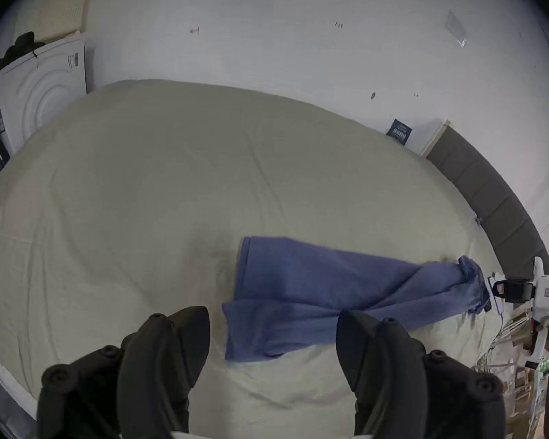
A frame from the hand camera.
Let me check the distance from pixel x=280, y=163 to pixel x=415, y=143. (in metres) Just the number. 1.252
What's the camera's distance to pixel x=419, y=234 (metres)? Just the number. 0.390
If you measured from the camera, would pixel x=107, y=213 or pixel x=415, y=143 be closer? pixel x=107, y=213
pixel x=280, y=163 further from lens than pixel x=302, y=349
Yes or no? Yes.
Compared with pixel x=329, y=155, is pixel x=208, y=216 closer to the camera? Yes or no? Yes.
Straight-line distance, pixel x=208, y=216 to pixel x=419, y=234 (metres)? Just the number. 0.471
